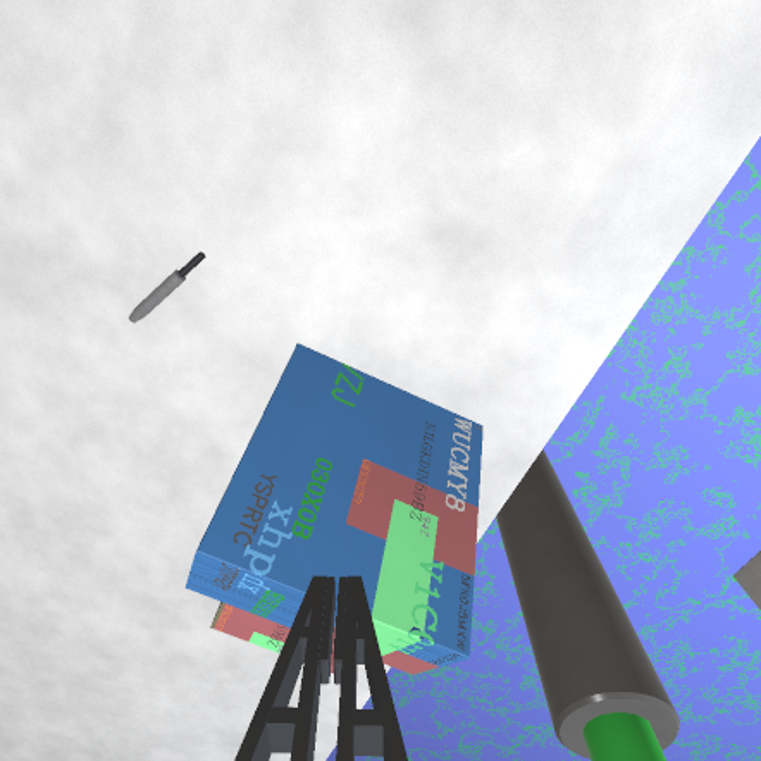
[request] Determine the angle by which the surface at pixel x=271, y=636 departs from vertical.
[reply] 90 deg.
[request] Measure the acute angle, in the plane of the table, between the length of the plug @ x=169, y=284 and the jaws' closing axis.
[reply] 37 deg.
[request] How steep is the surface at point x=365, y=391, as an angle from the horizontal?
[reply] 68 deg.
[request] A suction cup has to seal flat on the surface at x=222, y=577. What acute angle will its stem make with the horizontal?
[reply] 68 deg.
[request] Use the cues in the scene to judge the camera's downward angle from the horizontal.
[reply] 65 deg.
